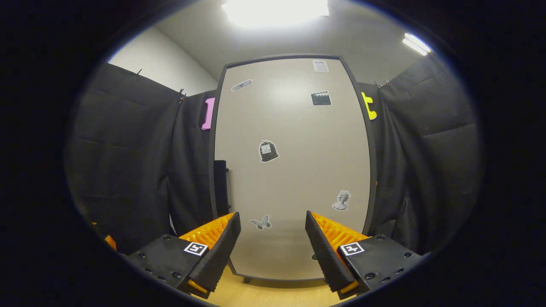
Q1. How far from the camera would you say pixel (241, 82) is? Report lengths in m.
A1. 0.330 m.

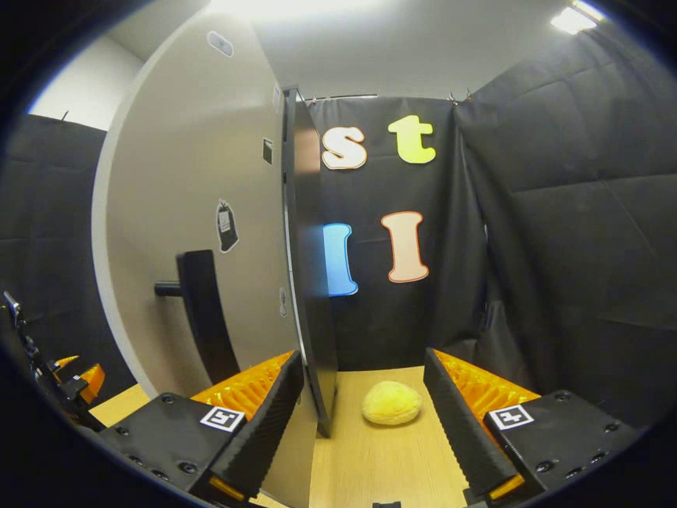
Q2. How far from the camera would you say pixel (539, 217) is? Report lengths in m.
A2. 0.509 m.

